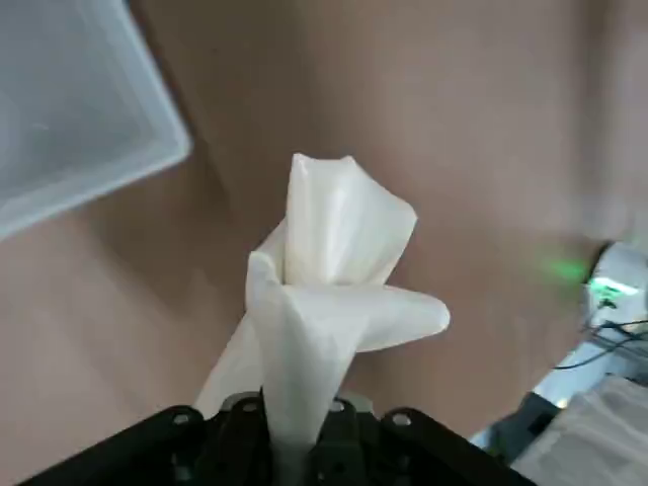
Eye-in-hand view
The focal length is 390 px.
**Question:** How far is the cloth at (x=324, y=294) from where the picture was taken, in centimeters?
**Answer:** ~13.7cm

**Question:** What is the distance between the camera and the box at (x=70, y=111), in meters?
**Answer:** ~0.352m

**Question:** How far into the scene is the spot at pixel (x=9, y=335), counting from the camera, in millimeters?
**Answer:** ~371mm

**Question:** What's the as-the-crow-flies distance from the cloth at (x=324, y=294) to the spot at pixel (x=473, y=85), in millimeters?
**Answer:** ~551mm

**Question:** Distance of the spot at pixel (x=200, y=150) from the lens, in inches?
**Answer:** ~16.2in

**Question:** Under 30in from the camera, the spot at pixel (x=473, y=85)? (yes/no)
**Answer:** yes

